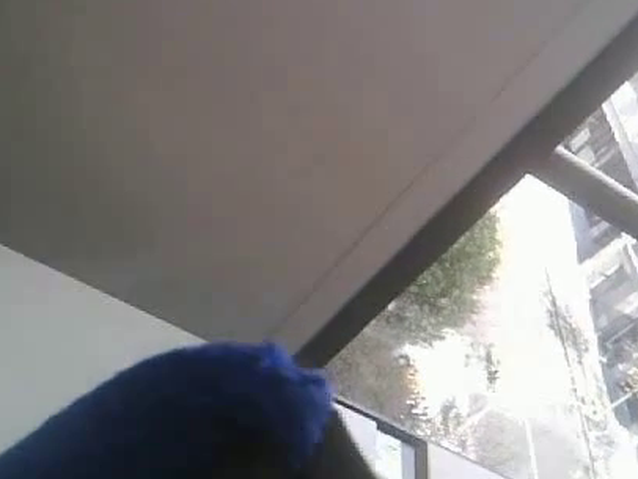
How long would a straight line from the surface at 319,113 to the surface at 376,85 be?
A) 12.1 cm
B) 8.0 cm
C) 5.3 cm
B) 8.0 cm
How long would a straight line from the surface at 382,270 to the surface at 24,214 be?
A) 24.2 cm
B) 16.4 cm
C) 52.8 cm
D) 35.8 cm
C) 52.8 cm
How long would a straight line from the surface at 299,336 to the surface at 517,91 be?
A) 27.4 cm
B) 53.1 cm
B) 53.1 cm
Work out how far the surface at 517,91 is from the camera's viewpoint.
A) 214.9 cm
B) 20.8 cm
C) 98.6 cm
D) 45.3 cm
C) 98.6 cm
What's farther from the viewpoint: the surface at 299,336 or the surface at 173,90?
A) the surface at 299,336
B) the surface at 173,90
A) the surface at 299,336
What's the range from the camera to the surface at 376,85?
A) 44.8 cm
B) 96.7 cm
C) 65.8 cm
B) 96.7 cm
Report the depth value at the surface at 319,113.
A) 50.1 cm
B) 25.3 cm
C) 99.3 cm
C) 99.3 cm
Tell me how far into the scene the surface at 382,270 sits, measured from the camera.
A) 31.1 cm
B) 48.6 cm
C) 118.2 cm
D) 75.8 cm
C) 118.2 cm
